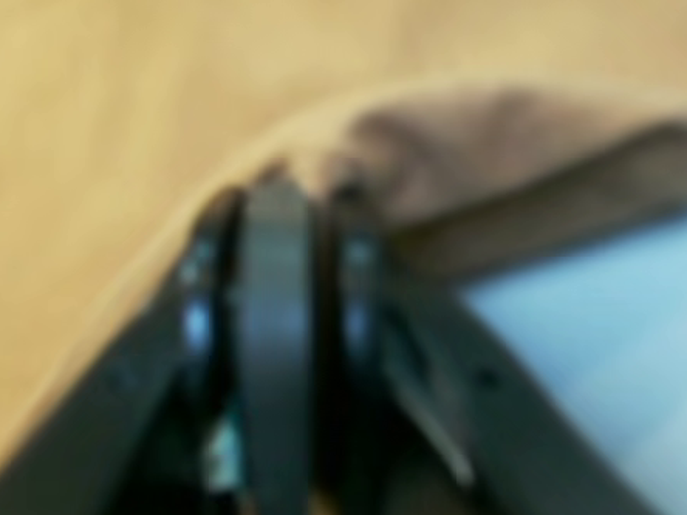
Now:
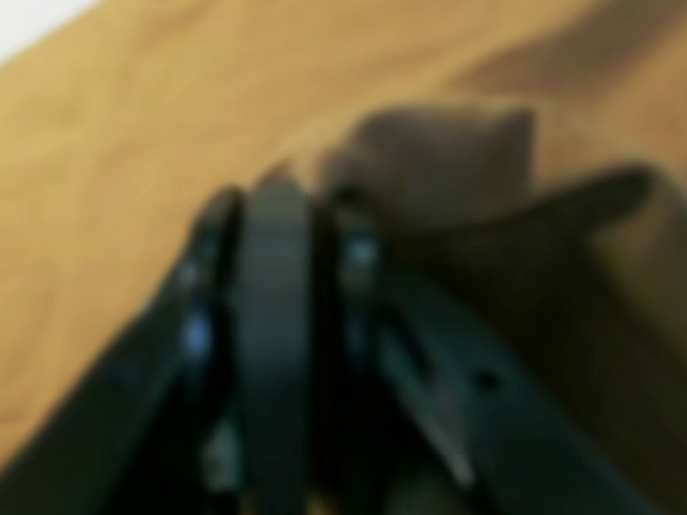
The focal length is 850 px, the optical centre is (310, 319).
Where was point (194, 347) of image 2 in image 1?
on the gripper
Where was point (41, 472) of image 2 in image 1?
on the gripper
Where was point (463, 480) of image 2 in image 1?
on the gripper
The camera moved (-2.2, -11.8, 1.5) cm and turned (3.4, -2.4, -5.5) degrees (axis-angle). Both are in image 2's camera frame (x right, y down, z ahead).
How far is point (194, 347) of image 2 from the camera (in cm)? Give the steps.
In image 1: it moves with the camera, so can't triangulate
Estimated depth ≈ 8.9 cm
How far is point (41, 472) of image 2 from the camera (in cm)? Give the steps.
In image 1: it moves with the camera, so can't triangulate
Estimated depth ≈ 7.2 cm
